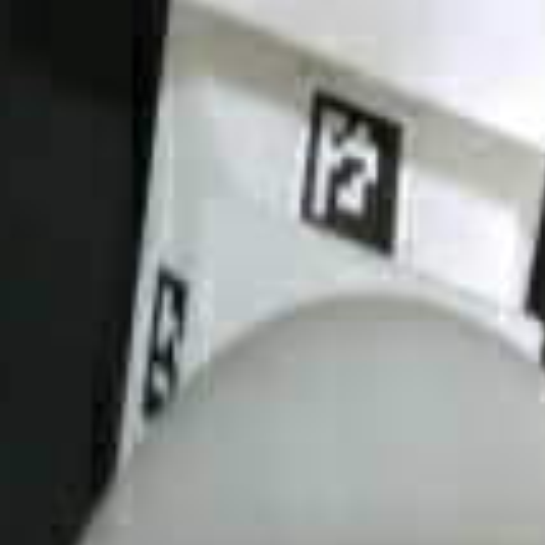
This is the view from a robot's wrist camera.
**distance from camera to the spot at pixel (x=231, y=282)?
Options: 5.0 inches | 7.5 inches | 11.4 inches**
5.0 inches

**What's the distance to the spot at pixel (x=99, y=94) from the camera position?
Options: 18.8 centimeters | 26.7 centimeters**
18.8 centimeters

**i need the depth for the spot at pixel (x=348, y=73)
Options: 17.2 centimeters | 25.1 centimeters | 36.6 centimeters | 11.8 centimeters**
17.2 centimeters

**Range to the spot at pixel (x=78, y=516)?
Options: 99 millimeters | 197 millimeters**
197 millimeters

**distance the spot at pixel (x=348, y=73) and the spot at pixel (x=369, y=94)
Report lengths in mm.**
5 millimeters

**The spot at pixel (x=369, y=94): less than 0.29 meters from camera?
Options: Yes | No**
Yes

